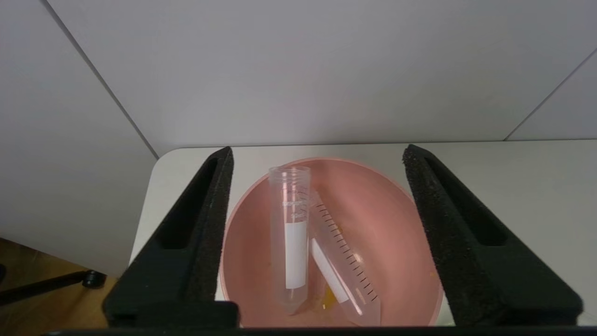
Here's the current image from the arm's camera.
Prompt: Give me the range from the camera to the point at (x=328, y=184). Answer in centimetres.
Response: Estimated at 25.6 cm.

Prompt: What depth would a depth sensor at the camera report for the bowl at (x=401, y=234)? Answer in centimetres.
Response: The camera is 23.3 cm from the bowl at (x=401, y=234).

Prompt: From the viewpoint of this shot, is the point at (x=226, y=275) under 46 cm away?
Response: yes

